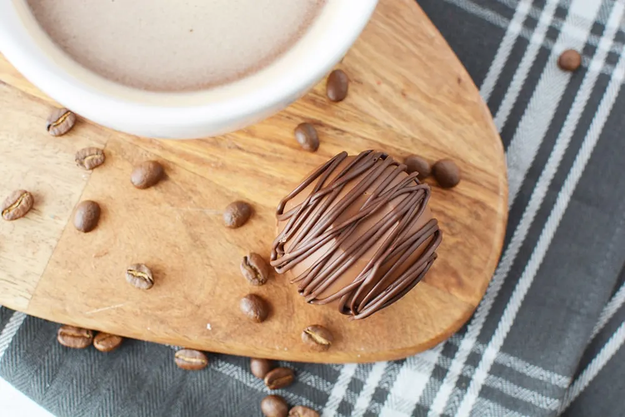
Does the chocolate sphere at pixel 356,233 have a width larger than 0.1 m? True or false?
False
